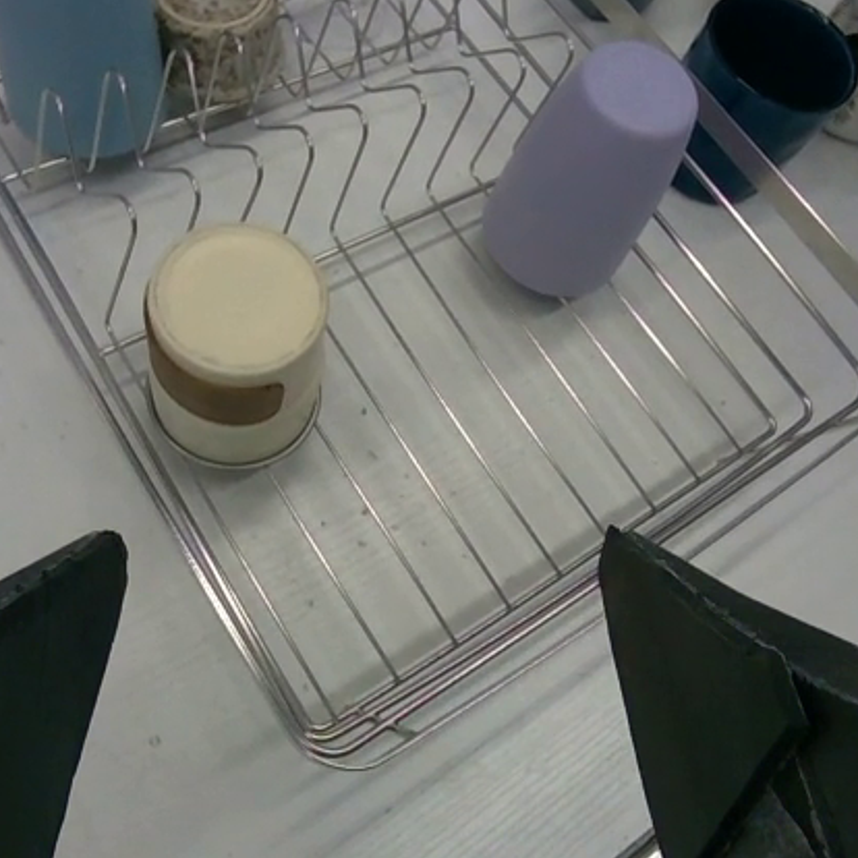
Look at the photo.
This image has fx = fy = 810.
How much distance lies between the lavender cup at pixel [583, 183] and the light blue cup at pixel [67, 7], point to point? In centimeters, please. A rough figure will do. Answer in a sentence.
Answer: The segment joining the lavender cup at pixel [583, 183] and the light blue cup at pixel [67, 7] has a length of 23 cm.
Please, the length of the lavender cup at pixel [583, 183]? In centimeters, please. A rough figure will do. Answer in a sentence.
Answer: Lengthwise, the lavender cup at pixel [583, 183] comes in at around 12 cm.
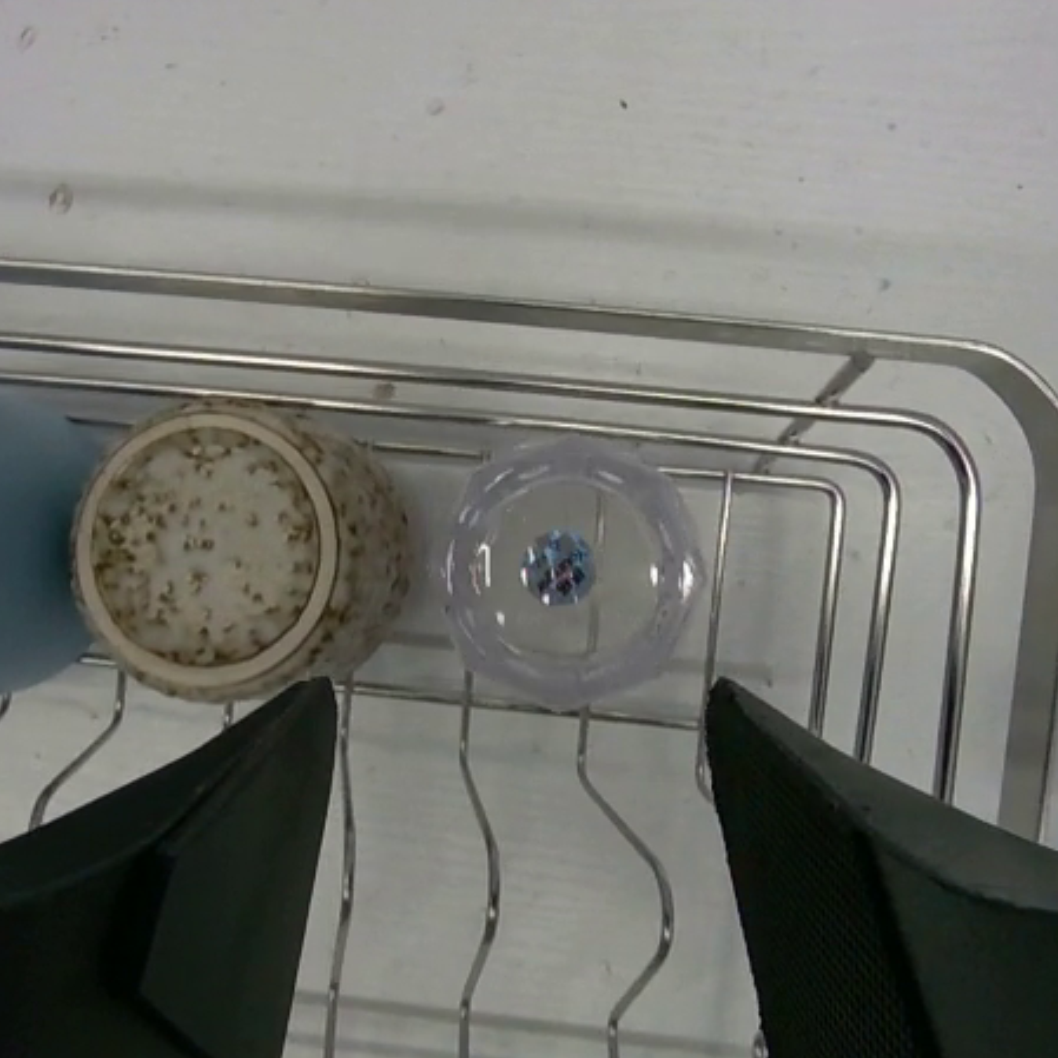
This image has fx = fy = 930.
How much distance lies between the speckled cup at pixel [239, 531] and the rack at pixel [701, 432], point to point? In centimeters, please. A rough figure will do. Answer in a sentence.
Answer: The segment joining the speckled cup at pixel [239, 531] and the rack at pixel [701, 432] has a length of 13 cm.
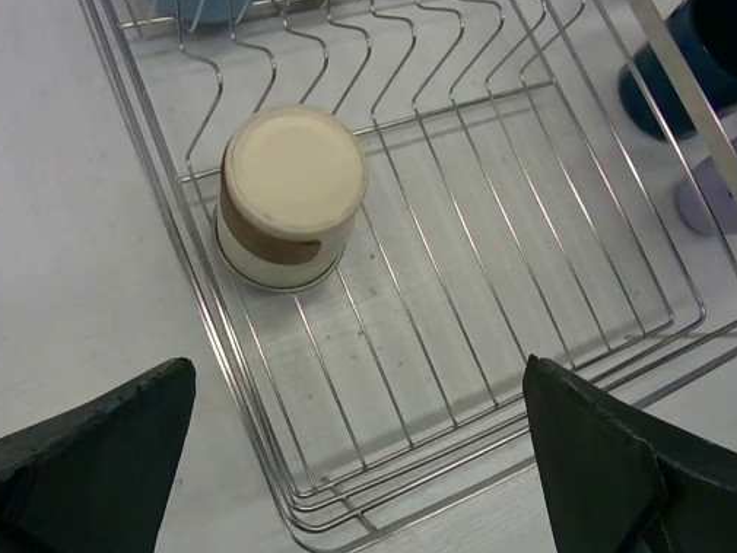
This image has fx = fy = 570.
How much distance lies between the dark blue mug at pixel [734, 38] and the beige cup at pixel [294, 167], point to point? In centimeters, please. A rough figure will do. Answer in a sentence.
Answer: The segment joining the dark blue mug at pixel [734, 38] and the beige cup at pixel [294, 167] has a length of 38 cm.
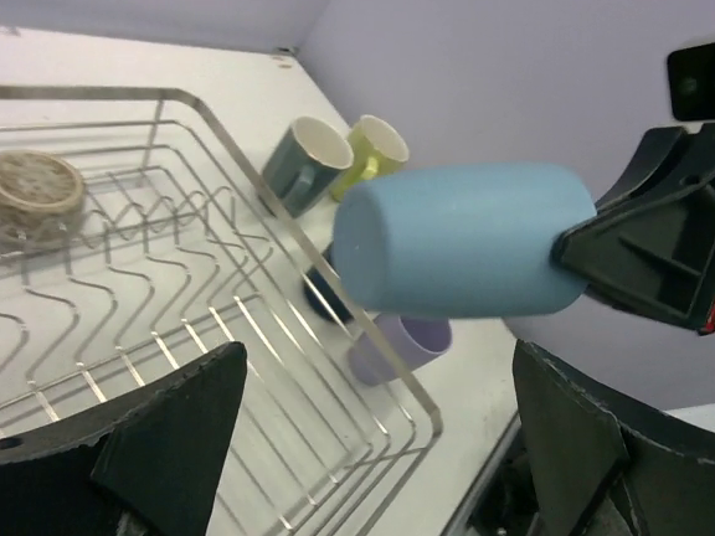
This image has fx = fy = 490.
How much distance lies between the rack at pixel [185, 261] and the blue cup at pixel [452, 242], point to point? In centimeters, please. A rough figure will do. Answer in a sentence.
Answer: The segment joining the rack at pixel [185, 261] and the blue cup at pixel [452, 242] has a length of 38 cm.
